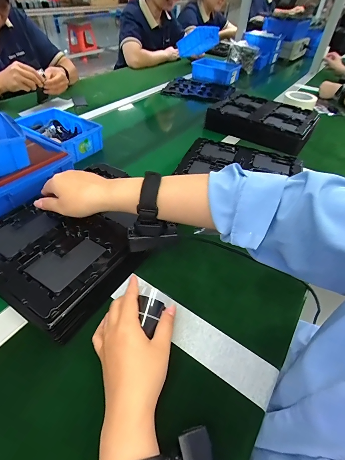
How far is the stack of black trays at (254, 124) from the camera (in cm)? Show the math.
Edges: (208, 108), (311, 135)
Real size ≈ 33.6 cm
Size in pixels = √((311 − 208)² + (135 − 108)²) = 106 px
Focal length ≈ 260 px
Distance from the camera = focal length × real size ÷ size in pixels = 260 × 33.6 ÷ 106 = 82.4 cm
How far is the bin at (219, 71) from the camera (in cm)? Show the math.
Edges: (191, 67), (239, 75)
Real size ≈ 22.4 cm
Size in pixels = √((239 − 191)² + (75 − 67)²) = 49 px
Distance from the camera = focal length × real size ÷ size in pixels = 260 × 22.4 ÷ 49 = 118.9 cm
